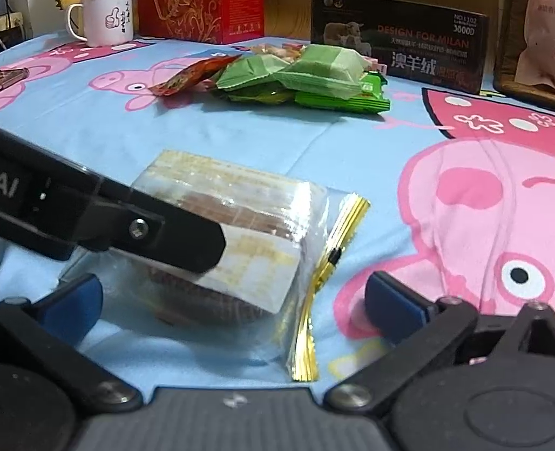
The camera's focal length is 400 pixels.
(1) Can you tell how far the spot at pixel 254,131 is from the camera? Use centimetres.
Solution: Close to 26.3 cm.
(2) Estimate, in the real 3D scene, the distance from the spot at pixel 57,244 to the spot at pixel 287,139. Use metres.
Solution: Close to 0.187 m.
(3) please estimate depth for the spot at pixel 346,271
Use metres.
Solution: 0.162 m.
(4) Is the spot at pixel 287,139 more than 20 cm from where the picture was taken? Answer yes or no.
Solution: Yes
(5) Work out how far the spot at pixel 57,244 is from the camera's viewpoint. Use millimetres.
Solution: Approximately 86 mm.
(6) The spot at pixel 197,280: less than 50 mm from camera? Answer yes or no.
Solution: No
